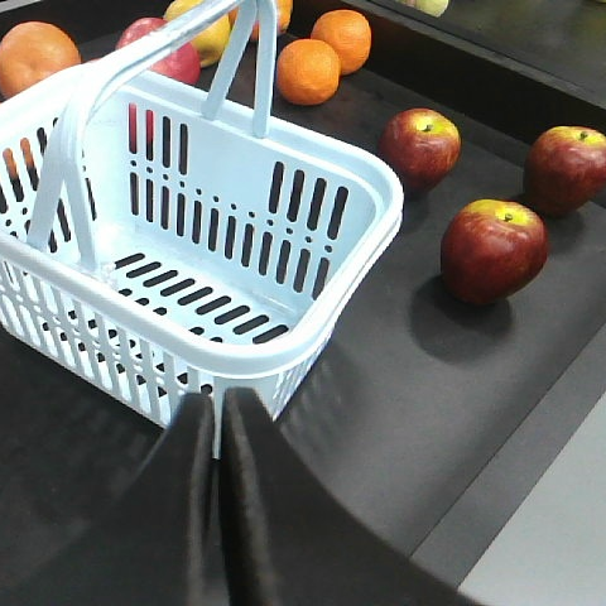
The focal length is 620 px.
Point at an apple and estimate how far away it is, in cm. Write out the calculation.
Pixel: (494, 245)
Edge pixels: (494, 200), (494, 301)
Span in pixels = 301 - 200 = 101 px
Physical span ≈ 8.0 cm
Distance = focal length × physical span / span in pixels = 620 × 8.0 / 101 = 49.1 cm
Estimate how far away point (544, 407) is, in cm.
37.0
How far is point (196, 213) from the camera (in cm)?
54.8
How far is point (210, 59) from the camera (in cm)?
77.3
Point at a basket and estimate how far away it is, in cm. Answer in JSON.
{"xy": [177, 240], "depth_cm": 54.3}
